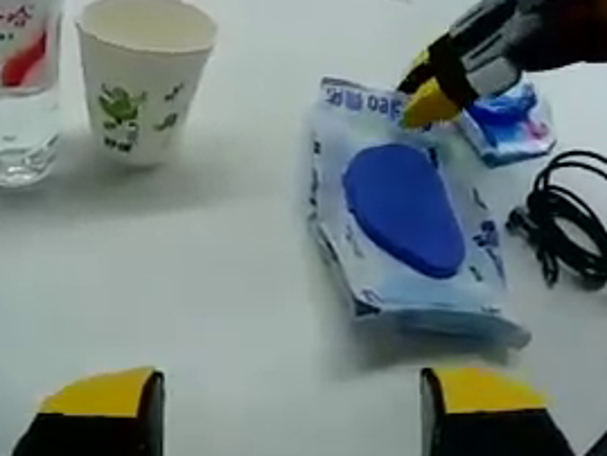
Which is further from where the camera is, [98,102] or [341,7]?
[341,7]

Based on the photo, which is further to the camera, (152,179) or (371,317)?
(152,179)

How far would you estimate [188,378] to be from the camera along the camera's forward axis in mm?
189

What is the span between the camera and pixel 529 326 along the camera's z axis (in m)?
0.267

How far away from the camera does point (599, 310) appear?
0.970 ft

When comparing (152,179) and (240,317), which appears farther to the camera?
(152,179)

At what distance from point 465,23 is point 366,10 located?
0.265 m

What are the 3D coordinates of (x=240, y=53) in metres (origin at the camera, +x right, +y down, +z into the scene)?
(-0.053, -0.146, 0.378)

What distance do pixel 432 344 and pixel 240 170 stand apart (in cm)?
14.8

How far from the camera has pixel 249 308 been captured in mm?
222

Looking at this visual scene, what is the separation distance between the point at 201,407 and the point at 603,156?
1.589 ft

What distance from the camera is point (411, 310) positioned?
8.69 inches

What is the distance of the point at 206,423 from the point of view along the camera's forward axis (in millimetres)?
178

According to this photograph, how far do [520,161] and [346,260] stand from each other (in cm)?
24.8

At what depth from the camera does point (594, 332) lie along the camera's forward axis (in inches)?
10.99

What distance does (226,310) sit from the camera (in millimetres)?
216

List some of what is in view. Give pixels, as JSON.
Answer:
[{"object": "water bottle", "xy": [5, 1]}]

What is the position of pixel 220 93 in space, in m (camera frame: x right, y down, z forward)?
(-0.060, -0.096, 0.330)
